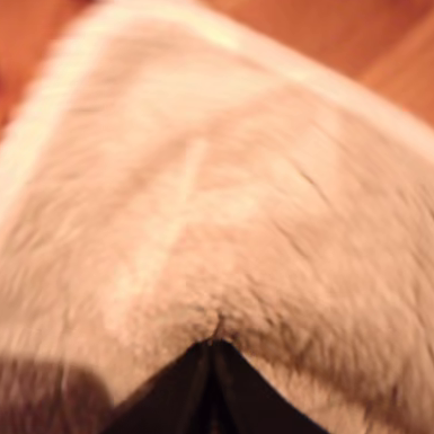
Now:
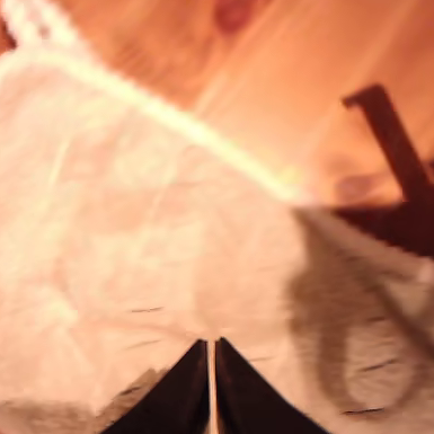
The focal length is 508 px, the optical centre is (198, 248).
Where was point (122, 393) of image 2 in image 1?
hidden
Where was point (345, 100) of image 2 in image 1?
out of view
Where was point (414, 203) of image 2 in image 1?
out of view
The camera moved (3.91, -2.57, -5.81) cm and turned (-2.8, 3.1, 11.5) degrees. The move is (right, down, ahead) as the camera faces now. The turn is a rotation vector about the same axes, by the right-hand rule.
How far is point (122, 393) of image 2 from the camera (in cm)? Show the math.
Match in image 1: hidden, so can't triangulate
Depth by eye ≈ 19.4 cm
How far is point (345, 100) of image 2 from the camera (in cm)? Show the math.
Match in image 1: out of view, so can't triangulate
Depth by eye ≈ 21.6 cm
